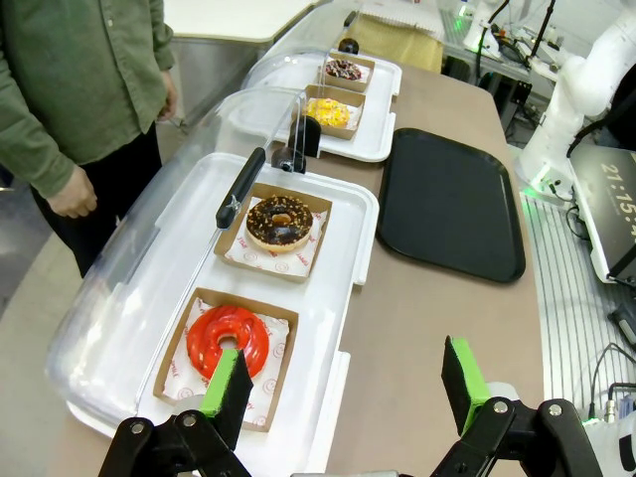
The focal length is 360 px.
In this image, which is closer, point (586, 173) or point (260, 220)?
point (260, 220)

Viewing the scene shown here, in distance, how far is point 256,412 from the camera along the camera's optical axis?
36.6 centimetres

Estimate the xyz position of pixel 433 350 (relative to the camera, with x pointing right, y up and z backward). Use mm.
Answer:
(152, -139, -442)

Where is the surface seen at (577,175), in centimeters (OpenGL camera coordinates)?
(76.7, 20.2, -85.5)

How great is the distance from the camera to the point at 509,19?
196.6 cm

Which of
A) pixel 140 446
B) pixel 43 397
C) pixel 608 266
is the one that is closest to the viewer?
pixel 140 446

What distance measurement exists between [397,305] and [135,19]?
66.1cm

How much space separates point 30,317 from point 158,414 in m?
1.366

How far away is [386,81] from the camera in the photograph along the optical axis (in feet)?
2.811

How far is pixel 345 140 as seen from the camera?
672 mm

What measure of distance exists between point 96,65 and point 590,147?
1.346 metres

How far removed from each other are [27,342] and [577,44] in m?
4.083

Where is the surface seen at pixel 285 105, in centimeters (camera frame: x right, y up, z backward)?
(-3.9, 16.8, -41.6)

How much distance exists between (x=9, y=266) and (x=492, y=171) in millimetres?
1988

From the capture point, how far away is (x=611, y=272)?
2.110ft

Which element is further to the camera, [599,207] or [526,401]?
[599,207]

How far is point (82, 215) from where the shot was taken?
595mm

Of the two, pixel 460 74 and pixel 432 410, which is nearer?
pixel 432 410

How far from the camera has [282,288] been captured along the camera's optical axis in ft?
1.536

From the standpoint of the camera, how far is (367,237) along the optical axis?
1.702 feet

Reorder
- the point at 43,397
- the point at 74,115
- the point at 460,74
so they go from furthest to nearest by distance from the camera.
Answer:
1. the point at 460,74
2. the point at 43,397
3. the point at 74,115

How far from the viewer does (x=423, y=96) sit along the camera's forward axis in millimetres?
854

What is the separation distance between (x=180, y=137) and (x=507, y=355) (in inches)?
75.12
